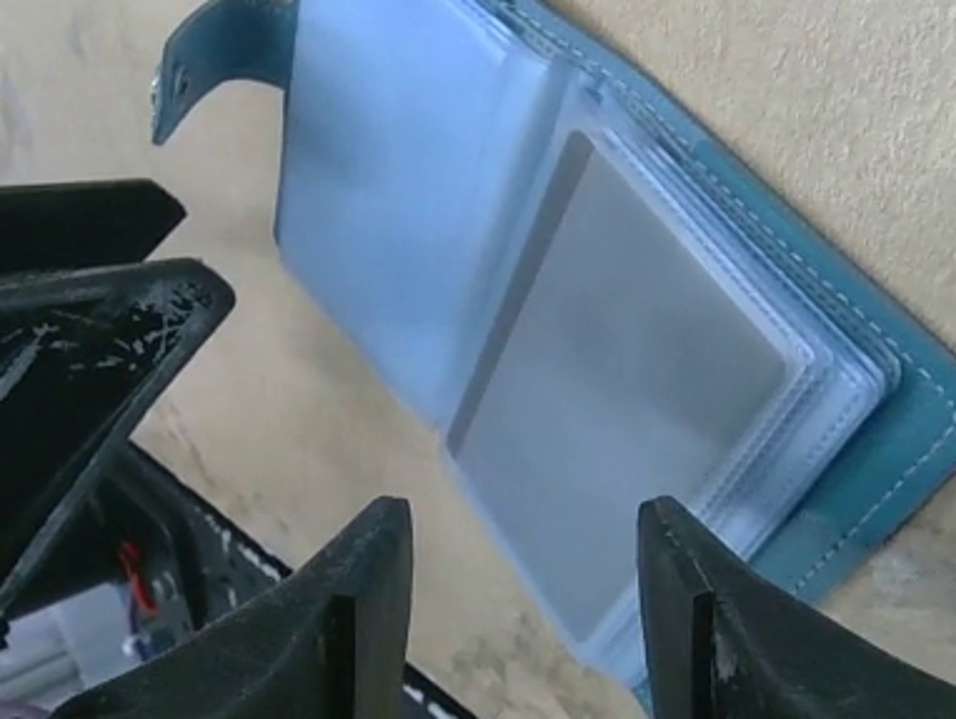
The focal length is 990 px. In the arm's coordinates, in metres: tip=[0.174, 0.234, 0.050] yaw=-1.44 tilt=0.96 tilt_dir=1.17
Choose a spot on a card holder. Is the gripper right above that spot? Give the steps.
Card holder: pixel (619, 324)
Where the gripper would land: (648, 462)
Error right in the picture ≈ -0.008 m
Error up in the picture ≈ 0.022 m
Picture right, in the arm's axes = (cos(yaw), sin(yaw)) = (cos(-1.44), sin(-1.44)) = (0.130, -0.991)
Picture up, in the arm's axes = (-sin(yaw), cos(yaw)) = (0.991, 0.130)
Move = error right * picture right + error up * picture up = -0.008 * (0.130, -0.991) + 0.022 * (0.991, 0.130) = (0.021, 0.011) m
Target = tip + move = (0.174, 0.234) + (0.021, 0.011) = (0.195, 0.245) m
Length of the move = sqrt(0.021^2 + 0.011^2) = 0.024 m
Lined up (within 0.02 m)? 0.024 >= 0.02, so no
